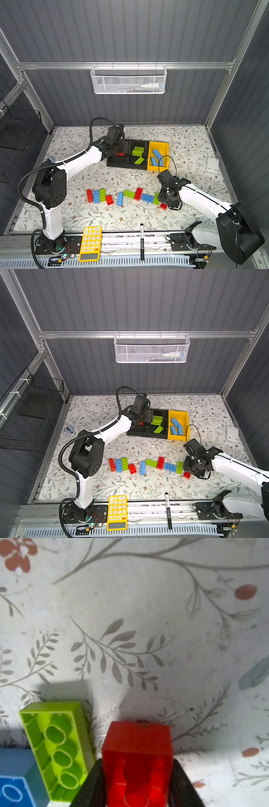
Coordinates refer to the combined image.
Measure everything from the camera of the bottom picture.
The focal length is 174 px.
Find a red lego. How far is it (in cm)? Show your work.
Location: (138, 755)
Edge pixels: (105, 775), (170, 775)
Size in pixels = 170 - 105 = 65 px
Physical size ≈ 3.0 cm
Distance = focal length · physical size / size in pixels = 174 · 3.0 / 65 = 8.0 cm
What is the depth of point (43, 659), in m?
0.098
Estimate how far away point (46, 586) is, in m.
0.085
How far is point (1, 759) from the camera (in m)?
0.110
